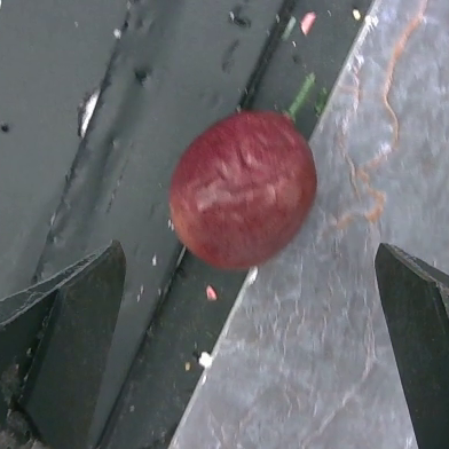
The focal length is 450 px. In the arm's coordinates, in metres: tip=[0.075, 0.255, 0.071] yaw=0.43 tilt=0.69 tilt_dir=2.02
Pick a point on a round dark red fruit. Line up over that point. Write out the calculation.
Round dark red fruit: pixel (242, 190)
Where the gripper would land: (251, 245)
Offset right in the picture ≈ -0.002 m
Offset up in the picture ≈ 0.021 m
Picture right, in the arm's axes = (cos(yaw), sin(yaw)) = (cos(0.43), sin(0.43)) = (0.909, 0.417)
Picture up, in the arm's axes = (-sin(yaw), cos(yaw)) = (-0.417, 0.909)
Move = offset right * picture right + offset up * picture up = -0.002 * (0.909, 0.417) + 0.021 * (-0.417, 0.909) = (-0.011, 0.018) m
Target = tip + move = (0.075, 0.255) + (-0.011, 0.018) = (0.064, 0.273) m
Distance to move = sqrt((-0.011)^2 + 0.018^2) = 0.021 m
Lined up before moving (within 0.02 m)? 0.021 >= 0.02, so no
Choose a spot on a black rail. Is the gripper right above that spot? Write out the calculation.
Black rail: pixel (120, 94)
Where the gripper would land: (251, 245)
Offset right in the picture ≈ -0.058 m
Offset up in the picture ≈ 0.058 m
Picture right, in the arm's axes = (cos(yaw), sin(yaw)) = (cos(0.43), sin(0.43)) = (0.909, 0.417)
Picture up, in the arm's axes = (-sin(yaw), cos(yaw)) = (-0.417, 0.909)
Move = offset right * picture right + offset up * picture up = -0.058 * (0.909, 0.417) + 0.058 * (-0.417, 0.909) = (-0.077, 0.029) m
Target = tip + move = (0.075, 0.255) + (-0.077, 0.029) = (-0.002, 0.284) m
Distance to move = sqrt((-0.077)^2 + 0.029^2) = 0.082 m
Lined up (within 0.02 m)? 0.082 >= 0.02, so no
